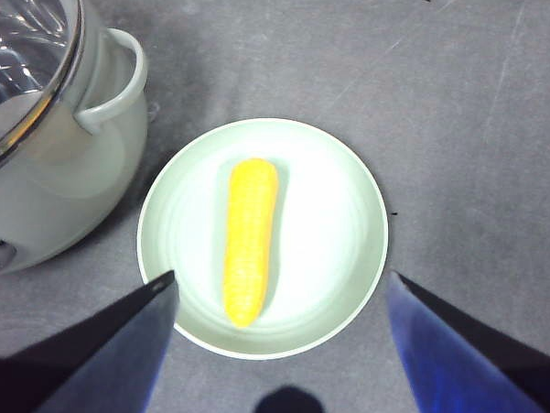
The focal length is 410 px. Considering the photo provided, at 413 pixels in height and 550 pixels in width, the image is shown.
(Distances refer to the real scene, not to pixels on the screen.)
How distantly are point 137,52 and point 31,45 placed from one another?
0.164 m

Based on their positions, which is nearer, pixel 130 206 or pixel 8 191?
pixel 8 191

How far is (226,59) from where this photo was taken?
0.424 metres

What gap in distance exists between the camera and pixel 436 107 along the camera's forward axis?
0.388 m

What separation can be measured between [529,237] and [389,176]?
0.123 metres

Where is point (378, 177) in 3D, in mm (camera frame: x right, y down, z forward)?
(93, -26, 367)

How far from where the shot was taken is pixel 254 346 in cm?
30.9

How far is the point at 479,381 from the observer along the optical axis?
0.270ft

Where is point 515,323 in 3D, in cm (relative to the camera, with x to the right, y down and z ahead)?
(18.5, 9.0, 31.7)

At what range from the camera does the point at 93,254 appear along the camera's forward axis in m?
0.358

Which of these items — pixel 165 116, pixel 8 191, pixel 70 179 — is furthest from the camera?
pixel 165 116

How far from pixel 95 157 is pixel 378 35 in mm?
301

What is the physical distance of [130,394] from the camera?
0.326ft

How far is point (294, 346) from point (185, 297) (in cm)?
9.6

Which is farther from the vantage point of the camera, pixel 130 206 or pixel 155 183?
pixel 130 206

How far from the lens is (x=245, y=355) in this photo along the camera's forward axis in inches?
11.83

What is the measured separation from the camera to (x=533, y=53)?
0.401m

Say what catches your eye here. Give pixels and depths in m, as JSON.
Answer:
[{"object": "plate", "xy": [359, 212], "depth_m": 0.347}, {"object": "corn", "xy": [249, 239], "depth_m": 0.314}]
